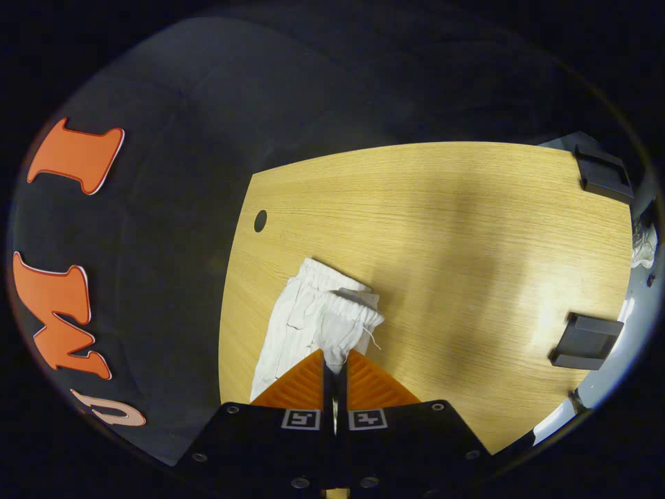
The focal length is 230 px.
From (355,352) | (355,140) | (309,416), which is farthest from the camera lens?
(355,140)

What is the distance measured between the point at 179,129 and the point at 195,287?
444 mm

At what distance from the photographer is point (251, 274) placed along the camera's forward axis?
0.442 meters

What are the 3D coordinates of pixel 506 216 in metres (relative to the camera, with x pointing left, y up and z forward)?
(-0.159, 0.036, 0.156)

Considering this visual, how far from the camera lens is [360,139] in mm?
587

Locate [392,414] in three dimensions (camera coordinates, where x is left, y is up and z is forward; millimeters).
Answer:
(-23, -70, 59)

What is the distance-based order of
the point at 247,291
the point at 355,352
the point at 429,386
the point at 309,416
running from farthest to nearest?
the point at 247,291 > the point at 429,386 > the point at 355,352 > the point at 309,416

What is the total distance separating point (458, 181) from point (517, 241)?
9.1 centimetres

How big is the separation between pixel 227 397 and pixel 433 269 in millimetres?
727

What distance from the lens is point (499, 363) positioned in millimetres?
131

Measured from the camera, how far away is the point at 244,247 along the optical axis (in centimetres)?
48.9

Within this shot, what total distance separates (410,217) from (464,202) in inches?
2.45

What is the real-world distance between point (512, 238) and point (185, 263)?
600 mm

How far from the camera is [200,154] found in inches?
15.86

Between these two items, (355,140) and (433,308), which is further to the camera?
(355,140)

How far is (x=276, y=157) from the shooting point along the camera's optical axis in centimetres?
57.3

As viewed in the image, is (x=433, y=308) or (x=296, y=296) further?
(x=296, y=296)

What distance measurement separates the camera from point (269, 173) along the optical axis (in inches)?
18.94

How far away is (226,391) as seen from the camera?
0.496m

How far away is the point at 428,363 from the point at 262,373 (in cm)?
32.1

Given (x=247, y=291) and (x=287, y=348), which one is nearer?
(x=287, y=348)

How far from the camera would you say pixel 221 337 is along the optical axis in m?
0.531

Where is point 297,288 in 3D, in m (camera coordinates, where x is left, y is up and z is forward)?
(0.051, -0.064, 0.316)
